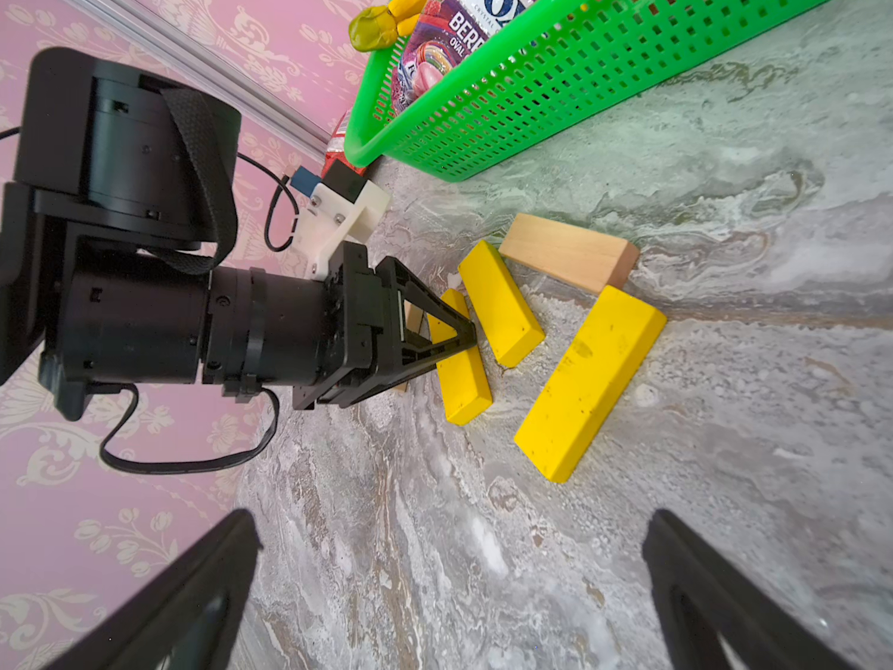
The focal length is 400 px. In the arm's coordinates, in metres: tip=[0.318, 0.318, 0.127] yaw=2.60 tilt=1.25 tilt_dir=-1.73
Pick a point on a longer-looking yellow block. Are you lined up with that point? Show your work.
Longer-looking yellow block: at (622, 328)
Where the gripper would land if lowered straight down: (663, 565)
Offset right in the image ≈ 0.015 m (measured parallel to the ground, though from here the point appears left of the landing spot)
Offset up in the image ≈ 0.087 m
Image right, in the arm's axes = (cos(yaw), sin(yaw)) = (cos(2.60), sin(2.60)) = (-0.857, 0.516)
Image up, in the arm's axes = (-sin(yaw), cos(yaw)) = (-0.516, -0.857)
Move = offset right × image right + offset up × image up = 0.015 × (-0.857, 0.516) + 0.087 × (-0.516, -0.857) = (-0.058, -0.067) m
Target = tip + move = (0.318, 0.318) + (-0.058, -0.067) = (0.260, 0.251) m
Distance to move = √((-0.058)² + (-0.067)²) = 0.089 m
Lined up (within 0.02 m)? 0.089 ≥ 0.02, so no
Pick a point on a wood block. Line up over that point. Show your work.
Wood block: at (590, 258)
Where the gripper would land if lowered straight down: (663, 565)
Offset right in the image ≈ 0.009 m (measured parallel to the ground, though from here the point appears left of the landing spot)
Offset up in the image ≈ 0.131 m
Image right, in the arm's axes = (cos(yaw), sin(yaw)) = (cos(2.60), sin(2.60)) = (-0.857, 0.516)
Image up, in the arm's axes = (-sin(yaw), cos(yaw)) = (-0.516, -0.857)
Move = offset right × image right + offset up × image up = 0.009 × (-0.857, 0.516) + 0.131 × (-0.516, -0.857) = (-0.075, -0.108) m
Target = tip + move = (0.318, 0.318) + (-0.075, -0.108) = (0.243, 0.210) m
Distance to move = √((-0.075)² + (-0.108)²) = 0.131 m
Lined up already (within 0.02 m)? 0.131 ≥ 0.02, so no
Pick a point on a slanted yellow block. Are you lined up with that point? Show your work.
Slanted yellow block: at (514, 333)
Where the gripper would land if lowered straight down: (663, 565)
Offset right in the image ≈ -0.046 m
Offset up in the image ≈ 0.112 m
Image right, in the arm's axes = (cos(yaw), sin(yaw)) = (cos(2.60), sin(2.60)) = (-0.857, 0.516)
Image up, in the arm's axes = (-sin(yaw), cos(yaw)) = (-0.516, -0.857)
Move = offset right × image right + offset up × image up = -0.046 × (-0.857, 0.516) + 0.112 × (-0.516, -0.857) = (-0.018, -0.120) m
Target = tip + move = (0.318, 0.318) + (-0.018, -0.120) = (0.300, 0.198) m
Distance to move = √((-0.018)² + (-0.120)²) = 0.121 m
Lined up (within 0.02 m)? 0.121 ≥ 0.02, so no
